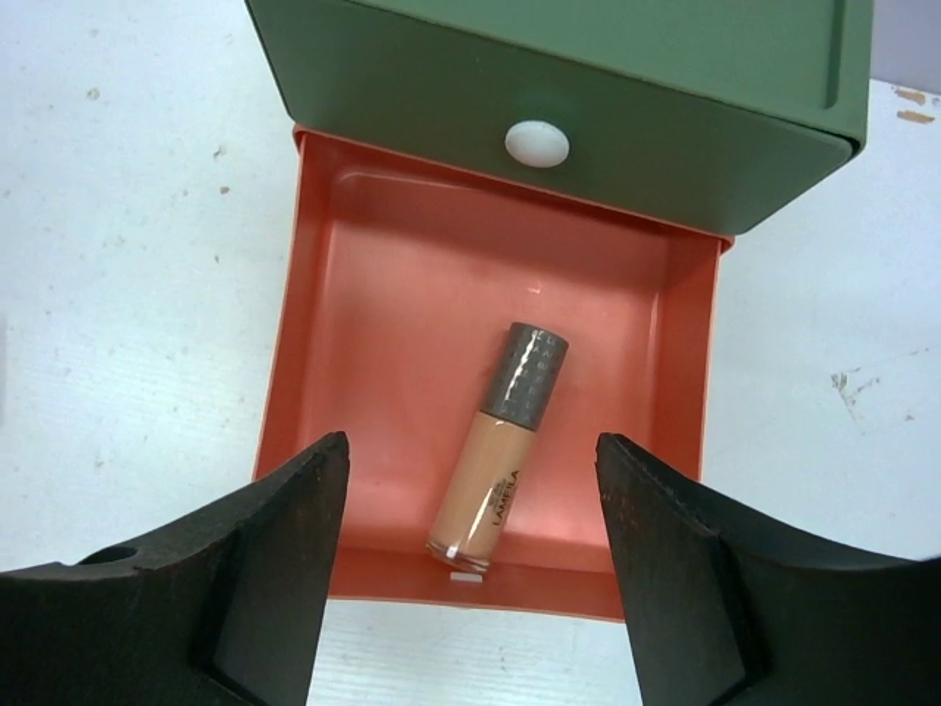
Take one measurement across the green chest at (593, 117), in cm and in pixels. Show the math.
Actual size ≈ 19.1 cm
Opposite edges: (291, 117), (866, 117)
Size in pixels = 866 − 291 = 575 px
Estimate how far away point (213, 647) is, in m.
0.07
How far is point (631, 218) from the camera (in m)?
0.30
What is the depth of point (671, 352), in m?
0.29
